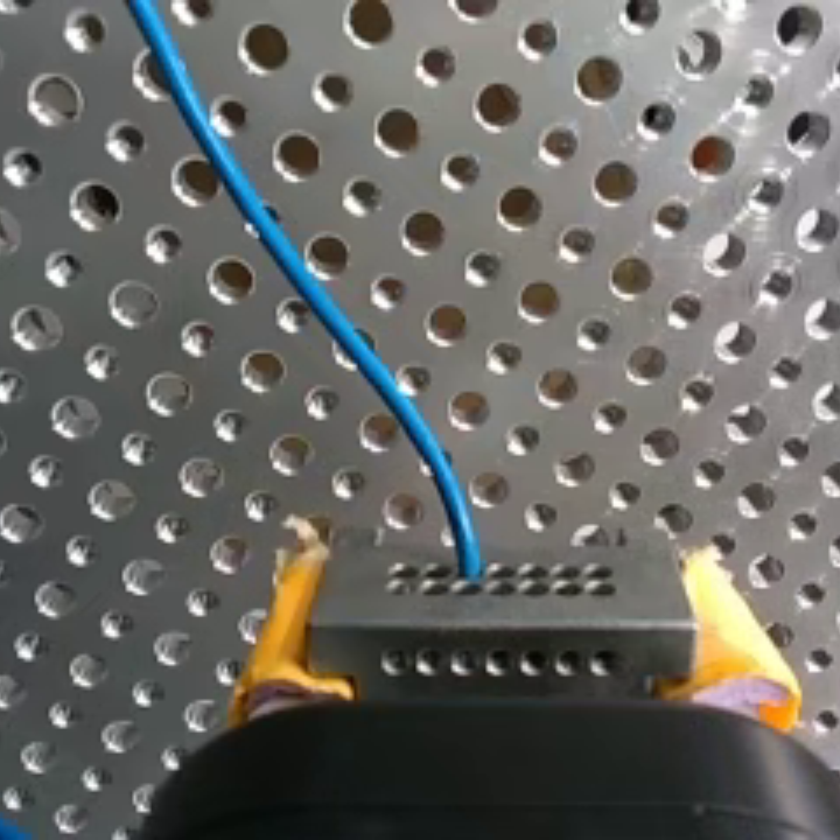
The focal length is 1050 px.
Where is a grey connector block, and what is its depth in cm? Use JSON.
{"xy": [575, 621], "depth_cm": 10.9}
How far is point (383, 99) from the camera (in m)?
0.202
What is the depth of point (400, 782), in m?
0.077
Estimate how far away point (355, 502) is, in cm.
23.5
